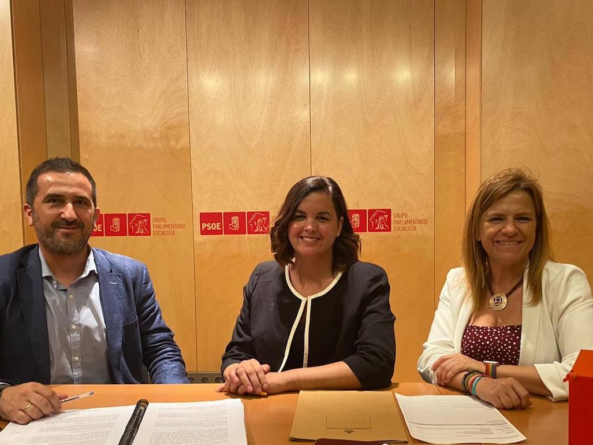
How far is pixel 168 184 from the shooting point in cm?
399

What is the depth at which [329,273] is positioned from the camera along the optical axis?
213 centimetres

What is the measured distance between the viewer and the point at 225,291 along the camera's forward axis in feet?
13.3

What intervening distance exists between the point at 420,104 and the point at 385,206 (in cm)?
80

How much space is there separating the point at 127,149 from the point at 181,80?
66cm

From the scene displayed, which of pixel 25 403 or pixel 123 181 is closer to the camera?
pixel 25 403

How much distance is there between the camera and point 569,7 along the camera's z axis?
337 cm

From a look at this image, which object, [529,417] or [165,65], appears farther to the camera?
[165,65]

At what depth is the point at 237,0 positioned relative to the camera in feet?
12.7

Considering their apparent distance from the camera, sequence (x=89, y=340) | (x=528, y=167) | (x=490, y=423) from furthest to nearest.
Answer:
1. (x=528, y=167)
2. (x=89, y=340)
3. (x=490, y=423)

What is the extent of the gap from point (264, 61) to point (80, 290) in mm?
2409

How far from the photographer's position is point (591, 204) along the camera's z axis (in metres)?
3.46

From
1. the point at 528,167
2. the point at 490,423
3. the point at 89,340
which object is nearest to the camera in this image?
the point at 490,423

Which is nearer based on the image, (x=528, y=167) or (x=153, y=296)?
(x=153, y=296)

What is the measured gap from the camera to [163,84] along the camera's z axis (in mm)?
3920

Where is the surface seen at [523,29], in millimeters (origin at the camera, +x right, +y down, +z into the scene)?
(1491, -1270, 3449)

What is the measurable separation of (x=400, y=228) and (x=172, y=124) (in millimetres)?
1897

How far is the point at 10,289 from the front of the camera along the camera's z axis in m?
1.98

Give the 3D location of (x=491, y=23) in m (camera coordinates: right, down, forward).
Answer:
(1.30, -1.33, 3.50)

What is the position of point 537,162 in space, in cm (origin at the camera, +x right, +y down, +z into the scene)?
(161, -40, 350)

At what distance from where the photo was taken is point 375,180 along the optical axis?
394 cm

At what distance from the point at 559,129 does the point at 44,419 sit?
3363 mm

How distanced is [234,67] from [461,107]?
1.74 m
